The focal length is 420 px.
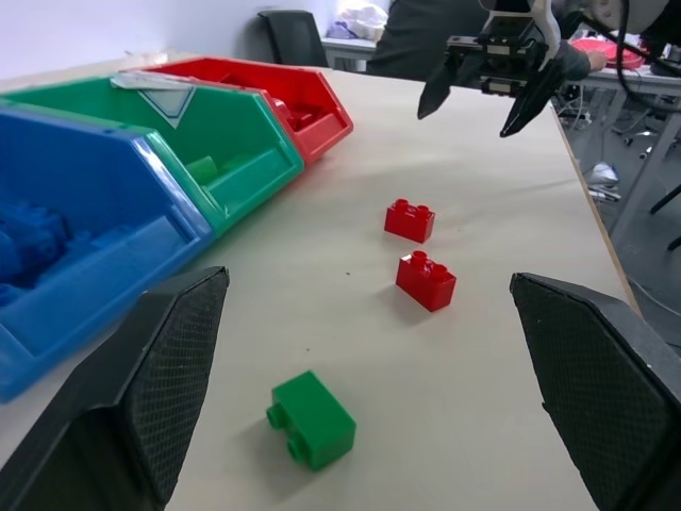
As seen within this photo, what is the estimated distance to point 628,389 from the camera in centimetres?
6.2

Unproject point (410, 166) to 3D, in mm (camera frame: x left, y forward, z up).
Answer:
(-65, 394, 86)

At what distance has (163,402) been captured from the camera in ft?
0.21

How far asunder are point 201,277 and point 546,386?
0.07 meters

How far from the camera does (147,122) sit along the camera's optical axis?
1.125 ft

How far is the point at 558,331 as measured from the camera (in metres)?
0.08

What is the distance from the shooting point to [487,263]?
0.27 metres

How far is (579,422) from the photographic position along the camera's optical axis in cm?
7.3

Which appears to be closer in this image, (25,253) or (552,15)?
(25,253)

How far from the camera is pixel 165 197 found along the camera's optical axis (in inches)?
8.32

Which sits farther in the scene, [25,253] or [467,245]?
[467,245]

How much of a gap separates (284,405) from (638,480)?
0.12 metres

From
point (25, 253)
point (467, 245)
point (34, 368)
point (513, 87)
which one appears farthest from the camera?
point (513, 87)

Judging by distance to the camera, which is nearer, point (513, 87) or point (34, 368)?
point (34, 368)

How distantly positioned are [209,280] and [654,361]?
0.08 meters

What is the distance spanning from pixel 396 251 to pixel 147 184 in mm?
153

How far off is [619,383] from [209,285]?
7.6 cm

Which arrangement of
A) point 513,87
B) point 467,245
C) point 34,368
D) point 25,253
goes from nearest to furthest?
point 34,368 < point 25,253 < point 467,245 < point 513,87

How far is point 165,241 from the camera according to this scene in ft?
0.66

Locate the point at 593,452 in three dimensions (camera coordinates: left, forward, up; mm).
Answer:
(-43, 70, -33)

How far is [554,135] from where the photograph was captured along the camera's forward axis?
50.5cm

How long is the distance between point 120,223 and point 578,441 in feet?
0.78

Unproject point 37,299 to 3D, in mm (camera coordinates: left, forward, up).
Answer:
(110, 149, -15)
